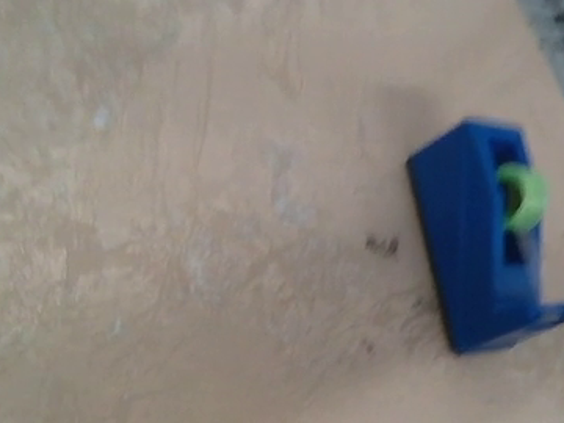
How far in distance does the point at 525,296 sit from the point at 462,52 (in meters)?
0.263

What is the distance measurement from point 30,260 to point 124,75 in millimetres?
125

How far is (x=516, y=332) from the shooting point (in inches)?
14.89

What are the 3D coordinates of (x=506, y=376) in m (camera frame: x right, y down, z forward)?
(0.164, 0.120, 0.428)

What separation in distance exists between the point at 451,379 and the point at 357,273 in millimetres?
99

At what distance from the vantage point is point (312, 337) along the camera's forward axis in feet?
1.182

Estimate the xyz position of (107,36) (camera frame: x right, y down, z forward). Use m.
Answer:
(-0.102, -0.102, 0.372)

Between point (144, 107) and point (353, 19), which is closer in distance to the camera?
point (144, 107)

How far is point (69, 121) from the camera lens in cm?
33.8

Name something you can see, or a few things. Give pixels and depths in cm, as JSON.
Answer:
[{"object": "blue tape dispenser", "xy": [478, 242], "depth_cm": 39.4}]

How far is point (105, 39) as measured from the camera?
370mm

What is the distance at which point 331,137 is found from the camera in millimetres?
431

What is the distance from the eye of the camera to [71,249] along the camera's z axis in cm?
31.2

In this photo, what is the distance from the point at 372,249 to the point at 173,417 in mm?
175

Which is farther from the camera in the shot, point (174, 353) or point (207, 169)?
point (207, 169)

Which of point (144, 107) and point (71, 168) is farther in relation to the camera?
point (144, 107)

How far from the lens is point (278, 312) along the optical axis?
1.168ft

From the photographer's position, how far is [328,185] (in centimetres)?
41.3
